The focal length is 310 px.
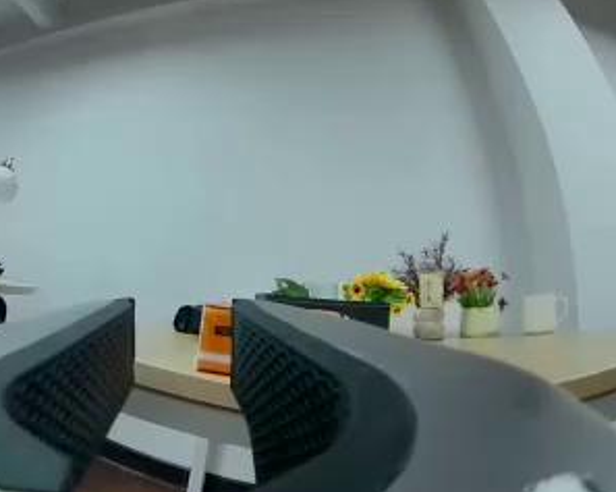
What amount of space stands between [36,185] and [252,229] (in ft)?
4.65

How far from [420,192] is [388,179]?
144mm

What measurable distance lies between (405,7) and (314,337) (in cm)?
212.1

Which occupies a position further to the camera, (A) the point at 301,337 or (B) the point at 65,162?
(B) the point at 65,162

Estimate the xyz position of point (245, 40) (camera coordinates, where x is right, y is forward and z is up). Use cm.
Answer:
(-29.6, 155.1, 118.3)

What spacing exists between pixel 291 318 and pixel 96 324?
0.06 m

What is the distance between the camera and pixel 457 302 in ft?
3.12

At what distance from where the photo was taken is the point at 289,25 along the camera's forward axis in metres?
1.56

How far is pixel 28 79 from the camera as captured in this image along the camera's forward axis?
1.55 meters

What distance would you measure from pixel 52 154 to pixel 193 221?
1.12m

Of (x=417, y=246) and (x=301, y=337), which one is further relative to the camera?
(x=417, y=246)

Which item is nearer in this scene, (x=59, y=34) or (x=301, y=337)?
(x=301, y=337)

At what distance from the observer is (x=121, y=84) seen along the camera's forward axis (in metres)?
1.53

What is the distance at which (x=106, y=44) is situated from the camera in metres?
1.58

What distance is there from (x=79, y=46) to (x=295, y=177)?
6.513ft

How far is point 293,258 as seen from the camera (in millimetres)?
1385

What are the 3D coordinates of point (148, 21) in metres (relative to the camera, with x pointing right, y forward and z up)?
(-1.033, 1.601, 1.552)

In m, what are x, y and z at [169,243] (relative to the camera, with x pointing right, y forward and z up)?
(-0.637, 1.390, -0.013)

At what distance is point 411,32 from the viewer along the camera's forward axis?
154.8cm

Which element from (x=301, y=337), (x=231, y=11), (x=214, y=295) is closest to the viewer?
(x=301, y=337)

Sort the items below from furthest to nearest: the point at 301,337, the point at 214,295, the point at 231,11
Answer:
the point at 231,11 > the point at 214,295 > the point at 301,337

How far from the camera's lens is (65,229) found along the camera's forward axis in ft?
4.55

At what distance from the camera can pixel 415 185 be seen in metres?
1.43
